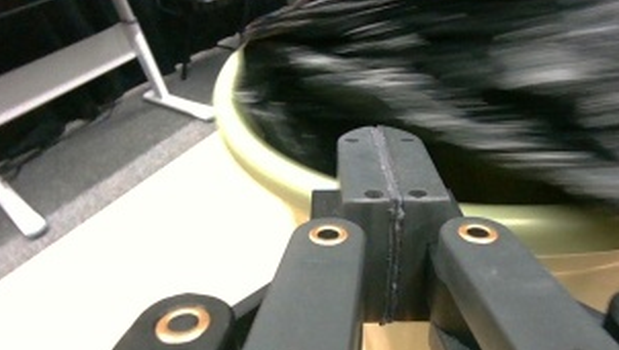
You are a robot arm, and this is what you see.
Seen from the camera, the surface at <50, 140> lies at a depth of 202.3cm.
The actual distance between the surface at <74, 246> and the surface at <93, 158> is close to 159.7cm.
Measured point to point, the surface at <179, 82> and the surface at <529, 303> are 241.2cm apart.
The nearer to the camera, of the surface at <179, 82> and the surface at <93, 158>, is the surface at <93, 158>.
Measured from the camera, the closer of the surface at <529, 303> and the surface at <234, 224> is the surface at <529, 303>.
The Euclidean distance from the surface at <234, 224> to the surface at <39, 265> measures 18.3cm.
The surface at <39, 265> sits 43.1cm from the camera.
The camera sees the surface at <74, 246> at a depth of 44.3cm.
